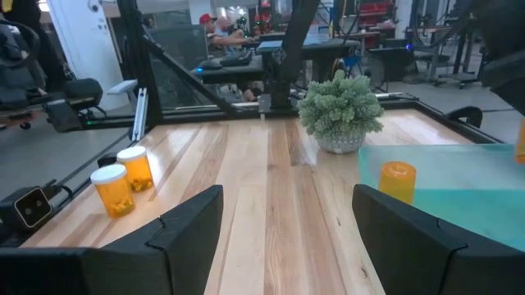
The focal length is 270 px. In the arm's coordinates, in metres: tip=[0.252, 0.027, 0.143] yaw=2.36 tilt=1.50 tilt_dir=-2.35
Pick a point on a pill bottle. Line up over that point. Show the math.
Pill bottle: at (108, 177)
Spot straight below the gripper: below the picture
Error right in the picture ≈ -0.221 m
Error up in the picture ≈ 0.214 m
Picture right, in the arm's axes = (cos(yaw), sin(yaw)) = (cos(2.36), sin(2.36)) = (-0.710, 0.704)
Picture up, in the arm's axes = (-sin(yaw), cos(yaw)) = (-0.704, -0.710)
Move = error right × picture right + error up × picture up = -0.221 × (-0.710, 0.704) + 0.214 × (-0.704, -0.710) = (0.006, -0.308) m
Target = tip + move = (0.252, 0.027) + (0.006, -0.308) = (0.258, -0.281) m
Length of the move = √(0.006² + (-0.308)²) = 0.308 m
Lined up already (within 0.02 m)? 0.308 ≥ 0.02, so no
